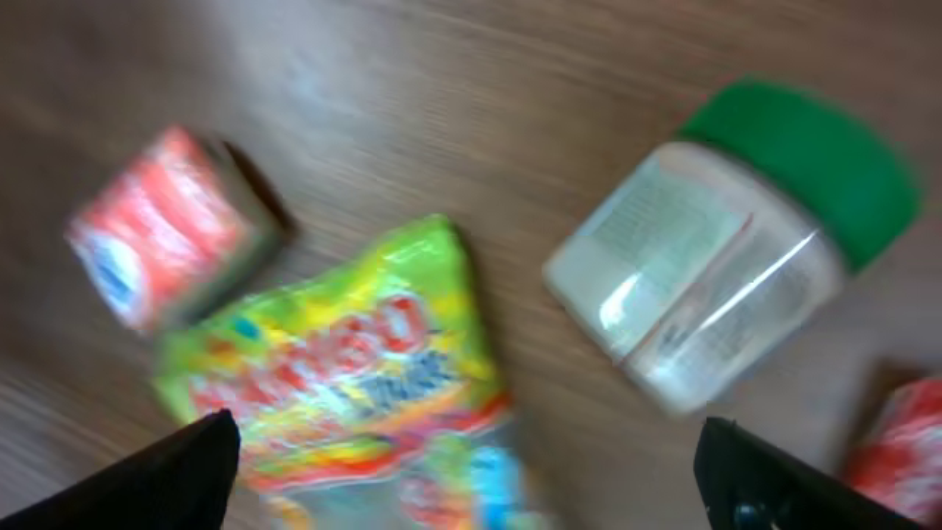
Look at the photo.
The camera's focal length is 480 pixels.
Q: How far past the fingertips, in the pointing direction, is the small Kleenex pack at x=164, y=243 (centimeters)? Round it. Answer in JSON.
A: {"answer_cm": 10}
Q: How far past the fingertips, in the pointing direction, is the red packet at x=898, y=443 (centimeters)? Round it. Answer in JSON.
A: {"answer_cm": 6}
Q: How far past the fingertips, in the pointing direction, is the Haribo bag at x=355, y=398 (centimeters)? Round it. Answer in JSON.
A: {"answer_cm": 7}
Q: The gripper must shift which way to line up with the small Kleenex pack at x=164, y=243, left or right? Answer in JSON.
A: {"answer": "left"}
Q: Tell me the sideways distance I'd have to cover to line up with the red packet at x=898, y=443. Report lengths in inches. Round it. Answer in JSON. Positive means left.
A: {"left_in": -6}
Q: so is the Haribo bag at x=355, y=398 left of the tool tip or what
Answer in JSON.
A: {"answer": true}
